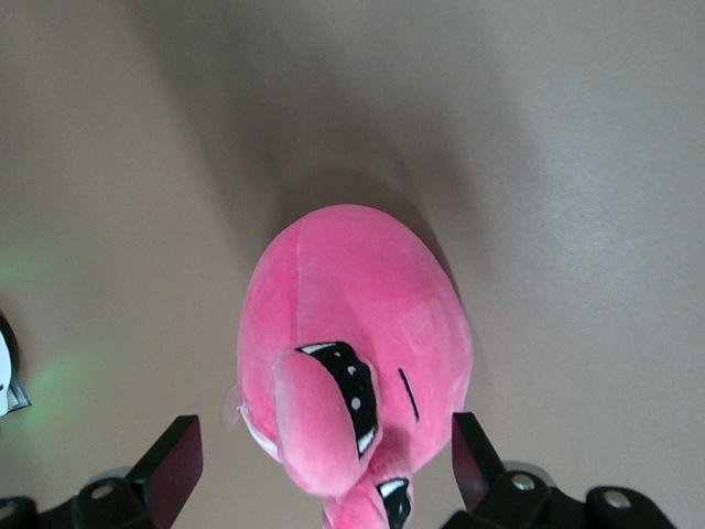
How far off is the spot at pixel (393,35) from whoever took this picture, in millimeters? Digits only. 296
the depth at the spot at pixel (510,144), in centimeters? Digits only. 28.9
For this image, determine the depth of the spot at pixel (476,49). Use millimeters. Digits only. 282
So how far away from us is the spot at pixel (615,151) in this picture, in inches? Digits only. 10.7
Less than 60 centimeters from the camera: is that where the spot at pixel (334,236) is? Yes
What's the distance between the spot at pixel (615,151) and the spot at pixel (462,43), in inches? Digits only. 4.8
